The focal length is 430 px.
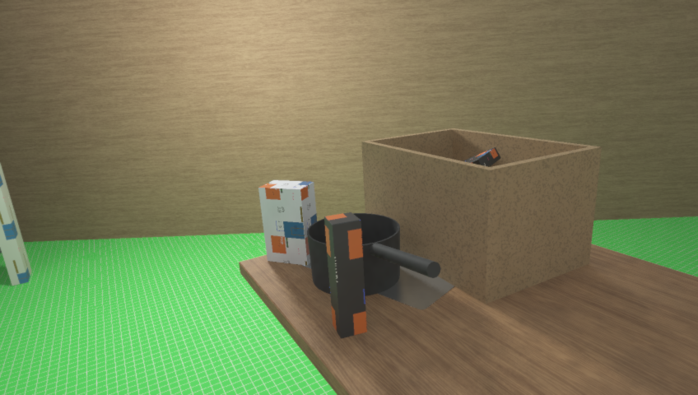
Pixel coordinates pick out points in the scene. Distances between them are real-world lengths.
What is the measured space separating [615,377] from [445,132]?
0.648m

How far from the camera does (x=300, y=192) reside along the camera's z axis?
32.47 inches

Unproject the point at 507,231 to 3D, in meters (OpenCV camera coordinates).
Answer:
(0.249, 0.054, 0.676)

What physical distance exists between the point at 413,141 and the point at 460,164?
33.1 centimetres

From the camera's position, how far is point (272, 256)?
0.892 m

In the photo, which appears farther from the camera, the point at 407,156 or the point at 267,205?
the point at 267,205

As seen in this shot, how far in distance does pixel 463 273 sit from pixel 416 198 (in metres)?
0.164

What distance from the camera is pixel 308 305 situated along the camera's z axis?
71.9 cm

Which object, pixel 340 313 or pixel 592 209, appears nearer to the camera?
pixel 340 313

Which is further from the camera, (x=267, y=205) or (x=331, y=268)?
(x=267, y=205)

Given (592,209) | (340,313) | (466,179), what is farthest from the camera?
(592,209)

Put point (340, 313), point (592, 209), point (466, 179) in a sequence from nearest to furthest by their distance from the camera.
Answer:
point (340, 313)
point (466, 179)
point (592, 209)

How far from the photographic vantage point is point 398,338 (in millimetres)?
617

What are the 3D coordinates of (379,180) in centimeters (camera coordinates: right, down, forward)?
(6.5, -3.6, 91.4)

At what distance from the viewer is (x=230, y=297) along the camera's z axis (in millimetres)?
2678

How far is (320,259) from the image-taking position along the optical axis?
741 millimetres

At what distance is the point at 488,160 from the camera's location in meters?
0.853

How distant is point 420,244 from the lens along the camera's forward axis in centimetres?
82.3

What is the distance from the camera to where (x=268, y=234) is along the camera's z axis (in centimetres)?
88.0

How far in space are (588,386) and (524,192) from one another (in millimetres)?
285

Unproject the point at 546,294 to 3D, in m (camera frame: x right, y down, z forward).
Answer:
(0.325, 0.159, 0.710)

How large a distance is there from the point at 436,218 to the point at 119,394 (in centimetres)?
182.4

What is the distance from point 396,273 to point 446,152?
0.408 metres
